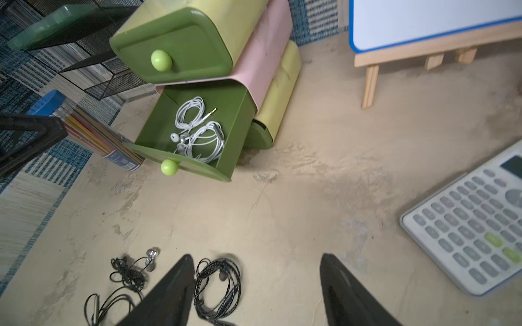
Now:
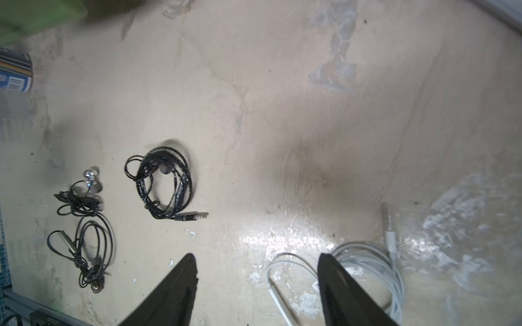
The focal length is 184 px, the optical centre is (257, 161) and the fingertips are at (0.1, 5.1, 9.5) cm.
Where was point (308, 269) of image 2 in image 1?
out of view
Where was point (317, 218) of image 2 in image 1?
out of view
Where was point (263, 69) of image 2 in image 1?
[310, 236]
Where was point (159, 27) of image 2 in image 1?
[248, 182]
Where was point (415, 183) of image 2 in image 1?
out of view
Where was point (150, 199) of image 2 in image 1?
[198, 297]
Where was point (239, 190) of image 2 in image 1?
[276, 317]
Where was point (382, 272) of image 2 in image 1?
out of view
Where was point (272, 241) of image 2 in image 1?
out of view
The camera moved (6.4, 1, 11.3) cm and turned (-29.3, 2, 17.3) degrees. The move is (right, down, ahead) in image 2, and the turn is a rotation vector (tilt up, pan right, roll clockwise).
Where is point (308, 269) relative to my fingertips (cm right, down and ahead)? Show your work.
In image 1: out of view, so can't triangulate
Estimated depth ~ 14.7 cm
Right of the camera ~ 4.1 cm
Down from the camera ~ 8.1 cm
Offset = (right, down, depth) - fingertips = (4.1, 8.1, 14.7) - (0.1, 5.1, 9.5) = (4.0, 3.0, 5.2) cm
Is that point where the fingertips would close? no
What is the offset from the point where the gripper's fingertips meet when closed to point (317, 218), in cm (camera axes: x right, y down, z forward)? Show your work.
In image 1: out of view, so can't triangulate
Estimated depth ~ 14.2 cm
Right of the camera ~ 4.6 cm
Down from the camera ~ 4.1 cm
Offset = (right, down, depth) - fingertips = (4.6, 4.1, 14.2) - (0.1, 5.1, 9.5) = (4.5, -1.0, 4.7) cm
Is that point where the fingertips would close? no
